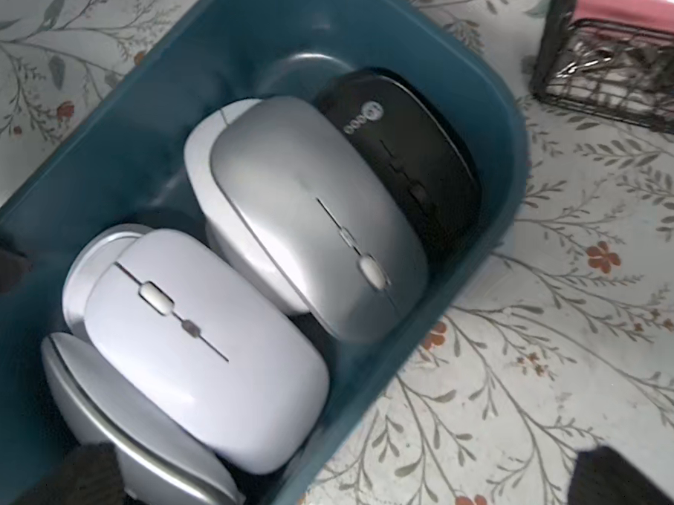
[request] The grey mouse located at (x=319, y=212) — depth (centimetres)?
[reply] 20.4 centimetres
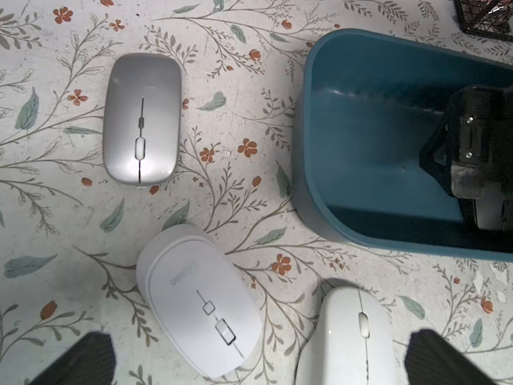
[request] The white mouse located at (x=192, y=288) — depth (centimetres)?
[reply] 20.1 centimetres
